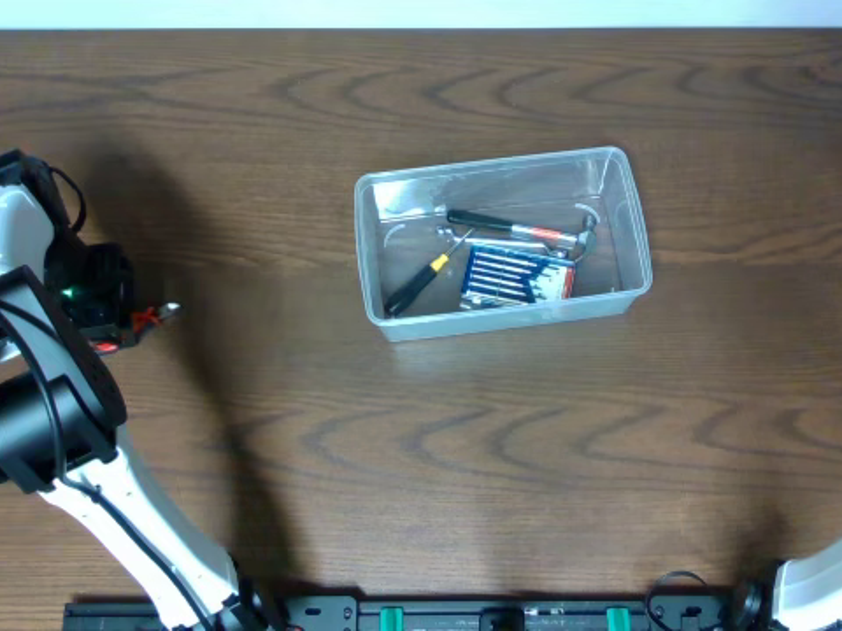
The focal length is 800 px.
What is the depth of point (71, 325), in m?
0.557
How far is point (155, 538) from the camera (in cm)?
61.1
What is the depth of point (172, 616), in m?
0.651
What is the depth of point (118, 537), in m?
0.595
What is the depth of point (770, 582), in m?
0.701
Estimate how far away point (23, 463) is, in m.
0.535
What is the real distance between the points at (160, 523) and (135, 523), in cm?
2.2
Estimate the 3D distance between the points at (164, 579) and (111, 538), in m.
0.061
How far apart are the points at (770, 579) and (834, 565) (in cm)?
11.3
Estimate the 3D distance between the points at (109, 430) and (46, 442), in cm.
3.9
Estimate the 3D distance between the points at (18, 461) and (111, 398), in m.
0.070
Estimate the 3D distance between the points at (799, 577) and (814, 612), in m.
0.039
